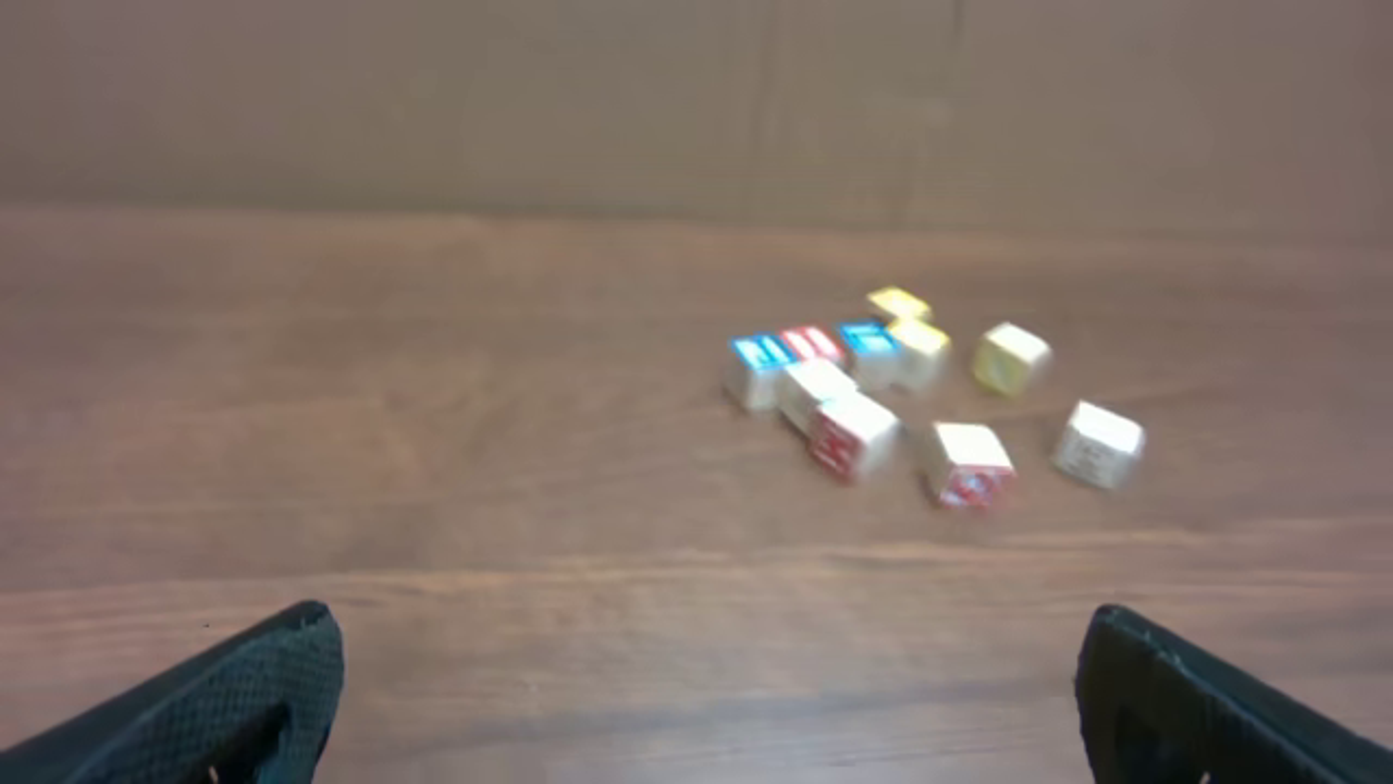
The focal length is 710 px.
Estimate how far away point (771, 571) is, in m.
0.319
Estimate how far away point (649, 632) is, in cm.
28.7
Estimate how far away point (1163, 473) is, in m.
0.405
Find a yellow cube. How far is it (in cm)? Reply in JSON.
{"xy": [897, 303], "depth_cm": 47.1}
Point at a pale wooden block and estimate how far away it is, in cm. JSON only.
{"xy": [854, 432], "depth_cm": 35.6}
